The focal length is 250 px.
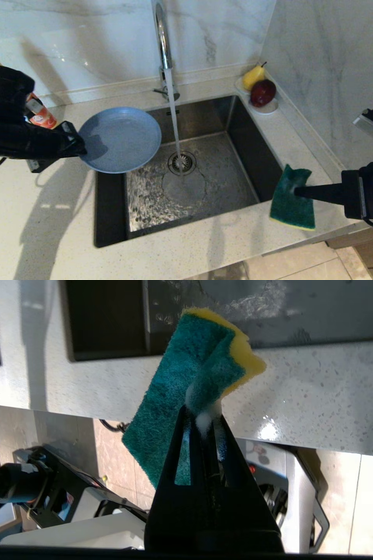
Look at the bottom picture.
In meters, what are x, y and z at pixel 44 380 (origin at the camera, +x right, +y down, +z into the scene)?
(-0.295, -0.082, 0.507)

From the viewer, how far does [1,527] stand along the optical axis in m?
2.58

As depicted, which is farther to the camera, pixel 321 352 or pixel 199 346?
pixel 321 352

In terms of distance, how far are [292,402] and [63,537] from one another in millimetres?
319

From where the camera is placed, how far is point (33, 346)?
19.93 inches

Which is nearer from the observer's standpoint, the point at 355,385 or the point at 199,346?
the point at 199,346

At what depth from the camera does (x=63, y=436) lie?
204.4 centimetres

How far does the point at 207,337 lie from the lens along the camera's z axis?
11.0cm

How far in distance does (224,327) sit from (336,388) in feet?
0.59

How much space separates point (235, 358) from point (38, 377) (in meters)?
0.53

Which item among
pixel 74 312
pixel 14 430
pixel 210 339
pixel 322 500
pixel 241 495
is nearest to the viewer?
pixel 241 495

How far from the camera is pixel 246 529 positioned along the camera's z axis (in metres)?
0.07

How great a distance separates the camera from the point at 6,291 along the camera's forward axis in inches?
20.79

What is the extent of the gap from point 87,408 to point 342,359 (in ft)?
1.26

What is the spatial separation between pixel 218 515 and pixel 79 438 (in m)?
2.03

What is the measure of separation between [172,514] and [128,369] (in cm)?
32.8

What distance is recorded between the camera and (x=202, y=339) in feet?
0.36

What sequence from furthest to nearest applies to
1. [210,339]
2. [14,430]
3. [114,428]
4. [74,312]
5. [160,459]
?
[14,430], [114,428], [74,312], [160,459], [210,339]

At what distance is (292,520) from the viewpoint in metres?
0.88

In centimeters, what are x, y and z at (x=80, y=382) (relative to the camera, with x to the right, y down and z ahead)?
(-19.2, -6.8, 44.3)

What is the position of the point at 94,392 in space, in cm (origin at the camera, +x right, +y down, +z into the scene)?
(-15.8, -4.8, 42.5)

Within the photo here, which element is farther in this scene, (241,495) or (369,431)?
(369,431)

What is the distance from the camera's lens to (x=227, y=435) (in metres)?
0.11
